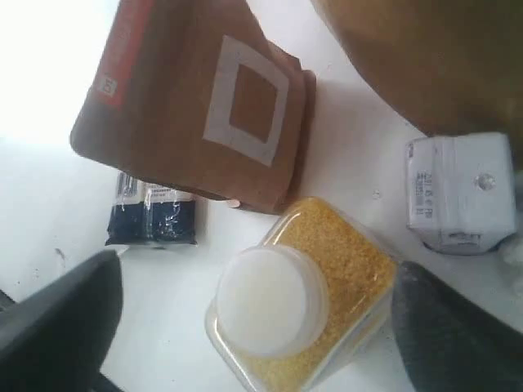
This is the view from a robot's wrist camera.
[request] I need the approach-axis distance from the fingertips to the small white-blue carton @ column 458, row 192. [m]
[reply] 0.058 metres
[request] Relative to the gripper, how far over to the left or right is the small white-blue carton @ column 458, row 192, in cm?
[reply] 8.6 centimetres to the right
